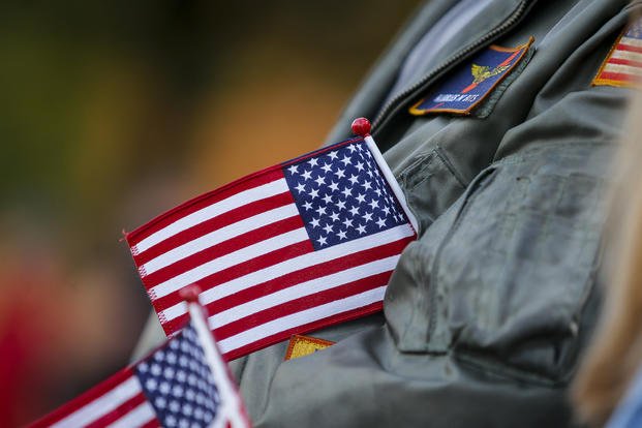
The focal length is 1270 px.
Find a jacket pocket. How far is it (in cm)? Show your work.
Pixel: (520, 265)
Endpoints: (483, 370), (568, 145)
Size in pixels = √((568 − 483)² + (370 − 145)²) = 241 px
Actual size ≈ 12.4 cm
Distance from the camera = focal length × actual size ÷ size in pixels = 1270 × 12.4 ÷ 241 = 65.3 cm
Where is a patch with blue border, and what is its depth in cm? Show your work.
Pixel: (472, 81)
Endpoints: (415, 115), (533, 39)
Size in pixels = √((533 − 415)² + (115 − 39)²) = 140 px
Actual size ≈ 9.0 cm
Distance from the camera = focal length × actual size ÷ size in pixels = 1270 × 9.0 ÷ 140 = 81.6 cm
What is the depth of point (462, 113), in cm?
78.2
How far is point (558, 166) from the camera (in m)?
0.69
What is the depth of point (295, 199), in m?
0.78
